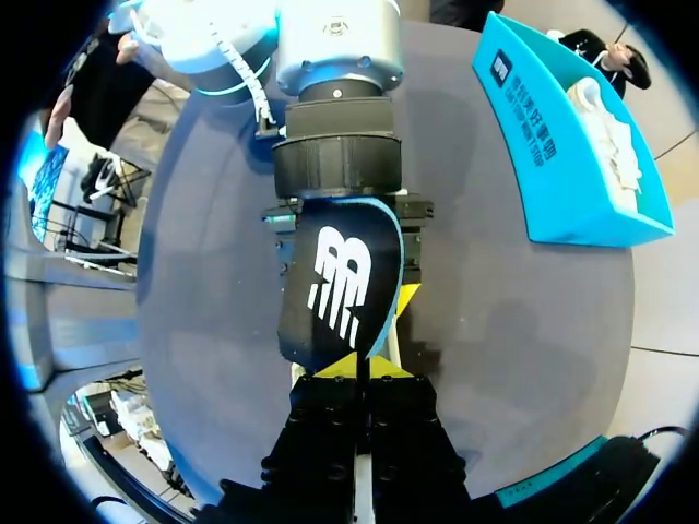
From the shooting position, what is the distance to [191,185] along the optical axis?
281 mm

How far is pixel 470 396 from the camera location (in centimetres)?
22.1

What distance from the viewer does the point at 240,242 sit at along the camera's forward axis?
0.855 feet

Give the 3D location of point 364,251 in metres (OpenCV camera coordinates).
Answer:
(0.000, -0.008, 0.114)

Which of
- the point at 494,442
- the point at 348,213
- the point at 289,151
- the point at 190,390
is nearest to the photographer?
the point at 289,151

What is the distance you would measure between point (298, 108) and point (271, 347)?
0.242 metres

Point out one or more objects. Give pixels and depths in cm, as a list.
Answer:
- black insole [338,283]: 11.0 cm

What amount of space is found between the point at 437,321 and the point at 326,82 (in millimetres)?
240

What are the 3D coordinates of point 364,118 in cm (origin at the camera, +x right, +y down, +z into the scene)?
(0.0, -9.1, 11.8)

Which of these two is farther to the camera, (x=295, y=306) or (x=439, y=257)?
(x=439, y=257)

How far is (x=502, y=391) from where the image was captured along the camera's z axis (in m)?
0.218

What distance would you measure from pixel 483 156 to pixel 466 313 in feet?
0.676

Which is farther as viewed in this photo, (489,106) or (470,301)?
(489,106)

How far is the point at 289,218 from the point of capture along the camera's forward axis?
0.562ft

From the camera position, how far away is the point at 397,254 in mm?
114

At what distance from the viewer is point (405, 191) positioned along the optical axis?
0.526 ft

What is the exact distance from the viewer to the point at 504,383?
21.9cm
